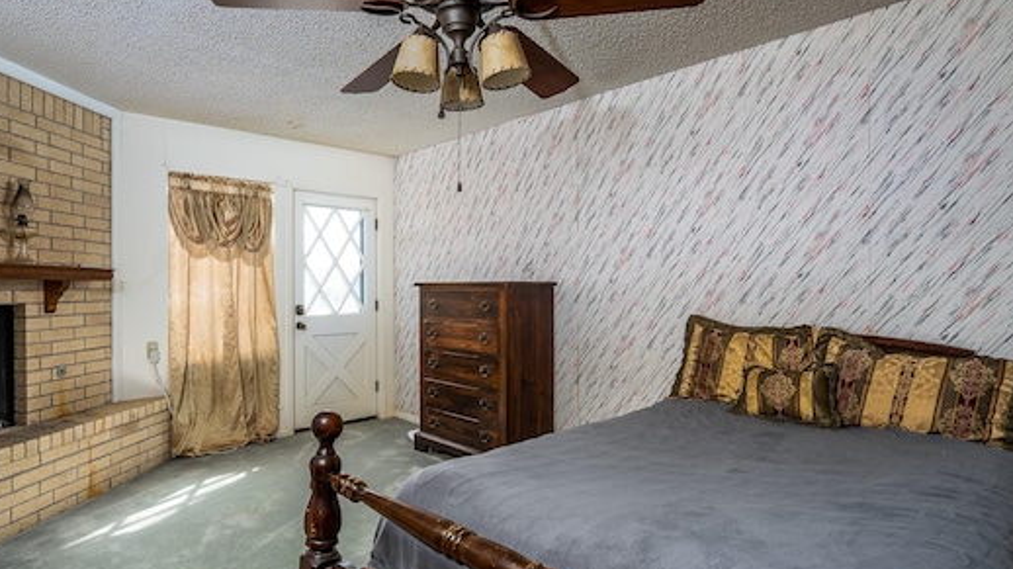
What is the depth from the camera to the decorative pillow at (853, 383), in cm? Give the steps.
Opposite edges: (843, 331), (844, 426)
Physical size across the line of sight ≈ 37.9 cm
Size in pixels = √((844 - 843)² + (426 - 331)²) = 95 px
Focal length ≈ 550 px
Distance from the camera = focal length × physical size / size in pixels = 550 × 37.9 / 95 = 219.4 cm
